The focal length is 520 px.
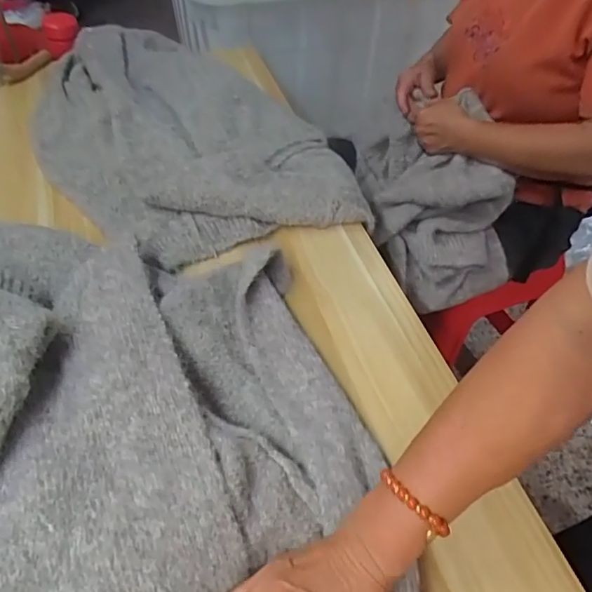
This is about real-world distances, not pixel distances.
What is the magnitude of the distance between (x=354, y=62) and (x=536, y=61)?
0.528 meters

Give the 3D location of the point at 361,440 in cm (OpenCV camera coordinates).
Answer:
(6.0, 13.3, 48.2)

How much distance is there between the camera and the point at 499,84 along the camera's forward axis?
2.566 feet

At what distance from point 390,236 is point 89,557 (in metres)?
0.609

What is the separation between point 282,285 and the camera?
623 millimetres

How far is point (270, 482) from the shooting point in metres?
0.419

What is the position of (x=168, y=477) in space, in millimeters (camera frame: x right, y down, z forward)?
(-96, 137, 395)

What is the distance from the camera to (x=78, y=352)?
1.581ft

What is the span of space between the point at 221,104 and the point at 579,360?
60.2cm

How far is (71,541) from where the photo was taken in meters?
0.368

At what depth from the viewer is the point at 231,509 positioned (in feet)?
1.267

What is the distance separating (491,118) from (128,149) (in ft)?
1.782

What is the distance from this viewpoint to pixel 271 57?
1.111 meters

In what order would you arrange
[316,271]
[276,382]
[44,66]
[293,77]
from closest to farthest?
[276,382], [316,271], [44,66], [293,77]

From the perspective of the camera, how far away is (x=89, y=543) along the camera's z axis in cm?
36.7

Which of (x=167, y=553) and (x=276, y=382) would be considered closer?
(x=167, y=553)

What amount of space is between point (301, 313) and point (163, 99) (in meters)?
0.406

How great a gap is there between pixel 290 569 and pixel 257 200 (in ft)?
1.465

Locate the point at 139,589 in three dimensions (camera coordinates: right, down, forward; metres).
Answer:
(-0.106, 0.199, 0.355)

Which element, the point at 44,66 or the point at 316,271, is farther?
the point at 44,66

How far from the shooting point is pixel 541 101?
29.60 inches

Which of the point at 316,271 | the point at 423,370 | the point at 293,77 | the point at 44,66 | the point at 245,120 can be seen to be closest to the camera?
the point at 423,370

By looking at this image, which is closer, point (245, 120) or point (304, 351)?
point (304, 351)
